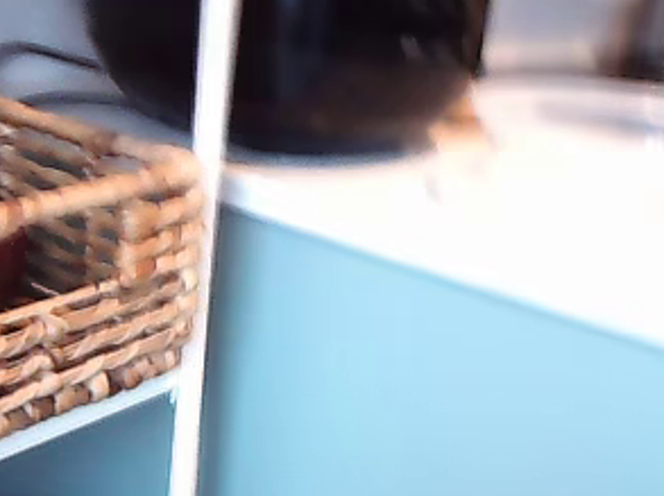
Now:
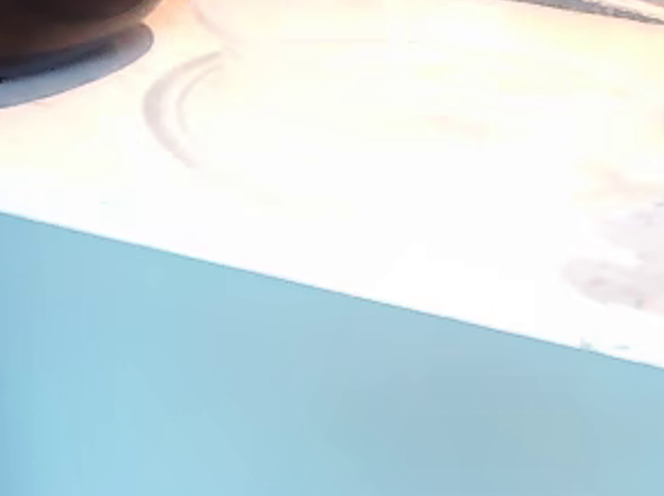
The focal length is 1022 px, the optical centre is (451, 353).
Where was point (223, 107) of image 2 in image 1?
[483, 186]
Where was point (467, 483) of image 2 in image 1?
[637, 489]
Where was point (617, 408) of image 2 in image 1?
out of view
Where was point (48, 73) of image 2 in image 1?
[359, 155]
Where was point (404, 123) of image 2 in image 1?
[625, 210]
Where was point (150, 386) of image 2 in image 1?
[394, 381]
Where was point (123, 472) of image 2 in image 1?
[361, 456]
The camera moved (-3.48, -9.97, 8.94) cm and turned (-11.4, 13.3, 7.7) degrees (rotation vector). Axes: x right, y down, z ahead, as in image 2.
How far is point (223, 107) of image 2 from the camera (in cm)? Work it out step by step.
Same point in image 1: (483, 186)
Lens distortion: small
Corrected for the turn = (483, 186) rotated by (11.4, -13.3, -7.7) degrees = (199, -26)
Shift in y = -26 − 107 = -133 px
Pixels from centre = -26 − 353 = -379 px
Depth = (focal length × move down − pixels from centre × move ahead) / shift = (1022 × (-9.97) − (-379) × 8.94) / (-133) = (-10189.34 − (-3388.26)) / (-133) = -6801.08 / (-133) = 51.1 cm
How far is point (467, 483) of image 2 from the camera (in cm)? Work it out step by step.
Same point in image 1: (637, 489)
Lens distortion: small
Corrected for the turn = (637, 489) rotated by (11.4, -13.3, -7.7) degrees = (400, 274)
Shift in y = 274 − 483 = -209 px
Pixels from centre = 274 − 353 = -79 px
Depth = (focal length × move down − pixels from centre × move ahead) / shift = (1022 × (-9.97) − (-79) × 8.94) / (-209) = (-10189.34 − (-706.26)) / (-209) = -9483.08 / (-209) = 45.4 cm
